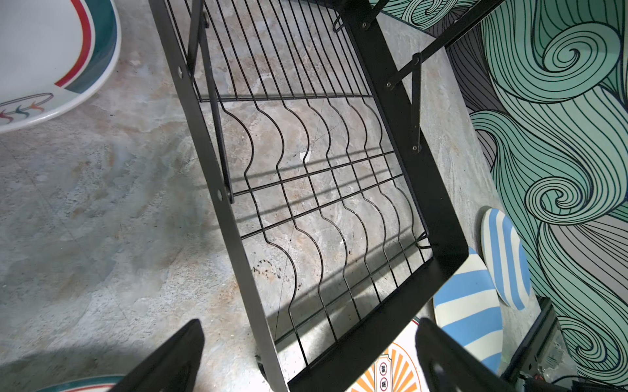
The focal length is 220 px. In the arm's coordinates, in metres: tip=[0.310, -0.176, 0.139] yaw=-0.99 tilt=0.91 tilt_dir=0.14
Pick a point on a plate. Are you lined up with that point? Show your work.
Plate: at (60, 42)
Where the gripper would land if lowered straight down: (242, 301)
Error right in the picture ≈ -0.163 m
Error up in the picture ≈ 0.185 m
Picture right, in the arm's axes = (cos(yaw), sin(yaw)) = (cos(-0.99), sin(-0.99)) = (0.549, -0.836)
Picture up, in the arm's axes = (-sin(yaw), cos(yaw)) = (0.836, 0.549)
Move = error right * picture right + error up * picture up = -0.163 * (0.549, -0.836) + 0.185 * (0.836, 0.549) = (0.065, 0.238) m
Goal = tip + move = (0.310, -0.176) + (0.065, 0.238) = (0.375, 0.062) m
Distance to move = sqrt(0.065^2 + 0.238^2) = 0.247 m
Lined up (within 0.02 m)? 0.247 >= 0.02, so no
